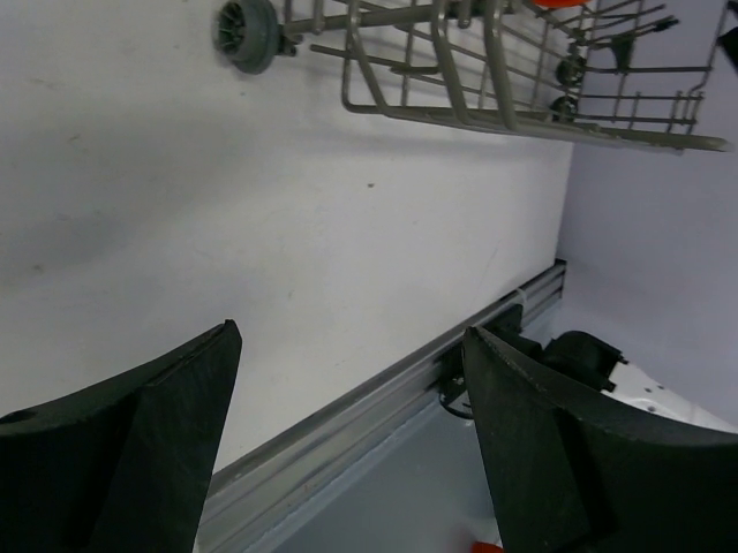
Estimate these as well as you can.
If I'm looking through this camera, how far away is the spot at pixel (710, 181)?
approximately 60.8cm

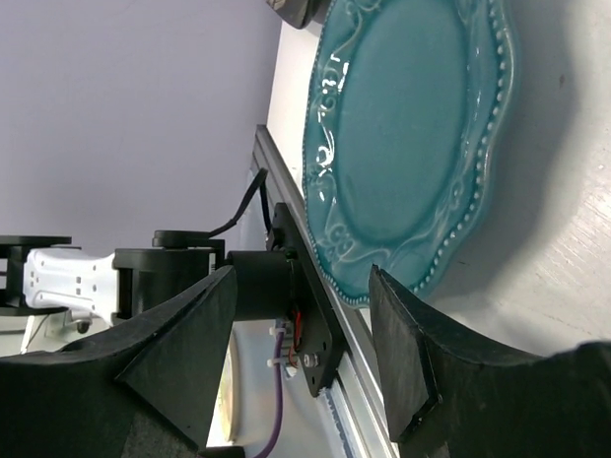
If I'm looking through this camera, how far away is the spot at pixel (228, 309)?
approximately 13.7cm

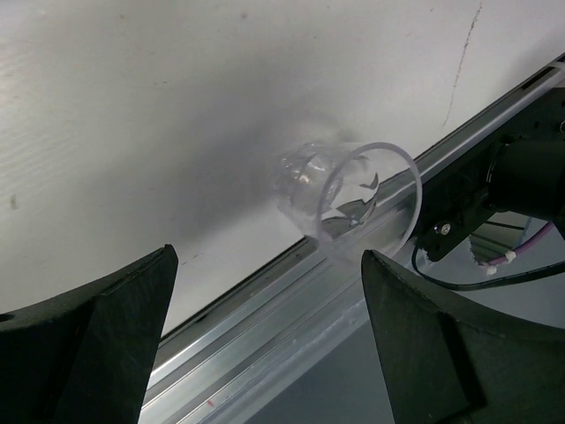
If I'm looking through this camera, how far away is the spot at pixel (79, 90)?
approximately 15.9cm

